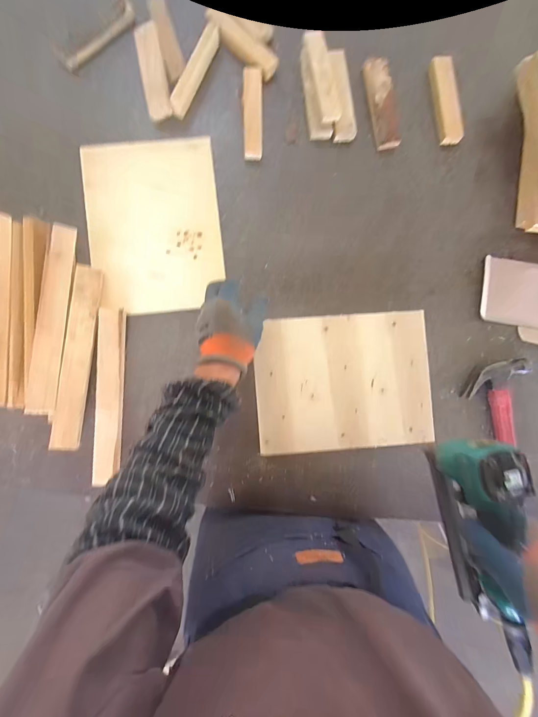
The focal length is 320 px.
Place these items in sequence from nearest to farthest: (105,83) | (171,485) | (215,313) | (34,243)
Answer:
(171,485) → (215,313) → (34,243) → (105,83)

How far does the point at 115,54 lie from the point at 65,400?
0.621 meters

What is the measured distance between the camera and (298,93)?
59.2cm

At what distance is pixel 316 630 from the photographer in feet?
0.929

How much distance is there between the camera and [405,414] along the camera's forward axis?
1.820ft

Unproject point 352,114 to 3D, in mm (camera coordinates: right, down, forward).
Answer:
(149, -437, 571)

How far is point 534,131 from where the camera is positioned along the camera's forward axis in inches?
21.34

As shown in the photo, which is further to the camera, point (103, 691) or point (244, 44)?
point (244, 44)

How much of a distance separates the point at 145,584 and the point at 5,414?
0.433 m

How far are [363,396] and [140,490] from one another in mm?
376

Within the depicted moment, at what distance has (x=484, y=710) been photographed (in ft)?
0.805

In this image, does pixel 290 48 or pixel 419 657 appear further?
pixel 290 48

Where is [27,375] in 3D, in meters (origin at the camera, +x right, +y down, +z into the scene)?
(-0.388, 0.027, 0.512)

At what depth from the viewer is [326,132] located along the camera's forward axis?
0.581 metres

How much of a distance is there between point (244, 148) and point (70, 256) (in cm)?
35.3

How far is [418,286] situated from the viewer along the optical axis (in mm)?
592

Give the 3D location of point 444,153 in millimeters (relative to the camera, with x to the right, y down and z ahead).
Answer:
(333, -390, 606)

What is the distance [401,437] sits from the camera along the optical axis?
55.3 centimetres

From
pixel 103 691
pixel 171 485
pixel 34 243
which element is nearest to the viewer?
pixel 103 691

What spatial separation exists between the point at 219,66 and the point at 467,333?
67.2 centimetres

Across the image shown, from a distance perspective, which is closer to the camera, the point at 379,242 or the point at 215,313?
the point at 215,313

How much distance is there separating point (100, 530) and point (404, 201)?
671mm

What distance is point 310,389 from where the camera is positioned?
0.550 meters
